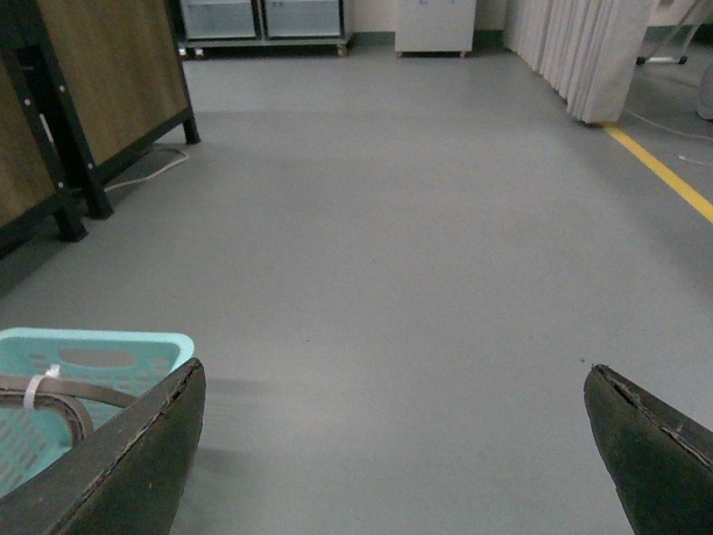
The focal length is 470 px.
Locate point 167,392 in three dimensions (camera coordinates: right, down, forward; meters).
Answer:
(-0.035, 0.023, 0.084)

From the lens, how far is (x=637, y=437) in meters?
0.082

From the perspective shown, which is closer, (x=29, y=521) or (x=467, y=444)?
(x=29, y=521)

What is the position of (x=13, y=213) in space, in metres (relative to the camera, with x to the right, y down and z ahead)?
(-0.771, -0.120, 1.034)

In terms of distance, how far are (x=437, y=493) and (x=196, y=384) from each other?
2.055ft

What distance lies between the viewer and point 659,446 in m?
0.077

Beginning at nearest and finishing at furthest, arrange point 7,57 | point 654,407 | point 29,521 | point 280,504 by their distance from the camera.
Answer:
point 29,521, point 654,407, point 280,504, point 7,57

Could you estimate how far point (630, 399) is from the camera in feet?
0.276

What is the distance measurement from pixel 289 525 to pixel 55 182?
1023 mm

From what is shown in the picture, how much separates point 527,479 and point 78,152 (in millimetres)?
1275

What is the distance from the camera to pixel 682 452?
0.072m

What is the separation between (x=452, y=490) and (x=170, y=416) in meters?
0.643

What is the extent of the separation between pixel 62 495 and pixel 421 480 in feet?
2.171

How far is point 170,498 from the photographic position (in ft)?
0.275

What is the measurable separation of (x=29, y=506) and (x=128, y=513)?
15 millimetres

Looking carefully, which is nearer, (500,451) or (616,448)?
(616,448)

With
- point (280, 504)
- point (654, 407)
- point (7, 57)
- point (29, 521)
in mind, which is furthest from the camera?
point (7, 57)

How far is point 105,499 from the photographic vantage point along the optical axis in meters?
0.066

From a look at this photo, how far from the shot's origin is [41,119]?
3.612ft

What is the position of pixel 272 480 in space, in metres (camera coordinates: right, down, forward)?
(-0.121, 0.307, 0.659)

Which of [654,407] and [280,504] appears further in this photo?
[280,504]

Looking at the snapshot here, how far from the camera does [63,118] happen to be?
3.831ft

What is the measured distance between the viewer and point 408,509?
0.615 metres
